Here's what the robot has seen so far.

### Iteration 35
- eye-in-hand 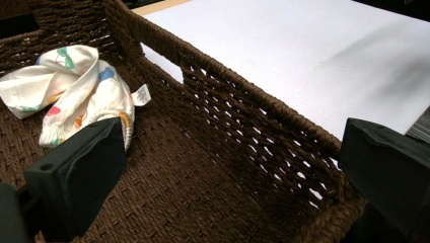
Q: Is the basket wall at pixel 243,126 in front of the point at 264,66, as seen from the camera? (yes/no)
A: yes

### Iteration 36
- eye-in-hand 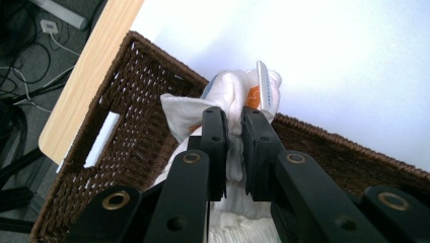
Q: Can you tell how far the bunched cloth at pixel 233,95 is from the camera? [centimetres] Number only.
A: 13.1
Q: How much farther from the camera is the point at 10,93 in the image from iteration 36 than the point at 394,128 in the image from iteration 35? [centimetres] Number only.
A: 115.5

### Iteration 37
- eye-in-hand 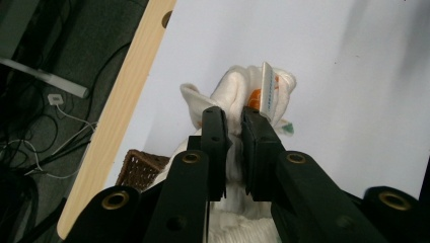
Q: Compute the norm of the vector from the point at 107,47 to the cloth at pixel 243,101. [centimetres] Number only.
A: 160.8

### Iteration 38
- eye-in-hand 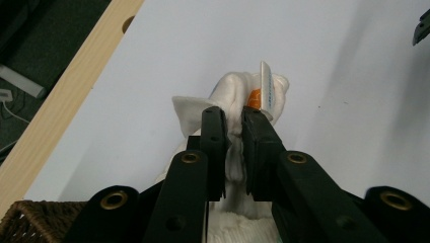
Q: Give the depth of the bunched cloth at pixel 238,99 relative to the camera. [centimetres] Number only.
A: 13.3
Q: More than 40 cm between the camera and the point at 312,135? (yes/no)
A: no
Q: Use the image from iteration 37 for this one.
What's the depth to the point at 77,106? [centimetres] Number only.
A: 145.5
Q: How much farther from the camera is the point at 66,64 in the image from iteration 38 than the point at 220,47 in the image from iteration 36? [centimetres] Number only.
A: 96.8
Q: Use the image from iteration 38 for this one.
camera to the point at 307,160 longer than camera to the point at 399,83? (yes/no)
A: no
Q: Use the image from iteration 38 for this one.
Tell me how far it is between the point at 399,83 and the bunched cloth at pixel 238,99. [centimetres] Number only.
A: 28.5
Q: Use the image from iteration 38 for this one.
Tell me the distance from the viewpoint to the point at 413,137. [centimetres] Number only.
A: 27.1
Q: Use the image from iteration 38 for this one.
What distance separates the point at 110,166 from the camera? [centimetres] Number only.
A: 32.2
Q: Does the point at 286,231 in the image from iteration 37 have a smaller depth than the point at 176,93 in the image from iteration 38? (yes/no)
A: yes
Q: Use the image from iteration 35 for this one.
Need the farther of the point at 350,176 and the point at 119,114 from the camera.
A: point at 119,114
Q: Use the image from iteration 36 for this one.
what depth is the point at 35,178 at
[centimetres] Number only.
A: 129.1
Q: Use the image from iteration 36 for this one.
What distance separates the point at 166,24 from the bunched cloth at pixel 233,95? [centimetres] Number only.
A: 28.5
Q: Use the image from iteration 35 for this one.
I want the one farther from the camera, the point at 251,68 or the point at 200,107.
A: point at 251,68
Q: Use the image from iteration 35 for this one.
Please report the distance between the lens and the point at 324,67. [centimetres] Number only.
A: 35.2
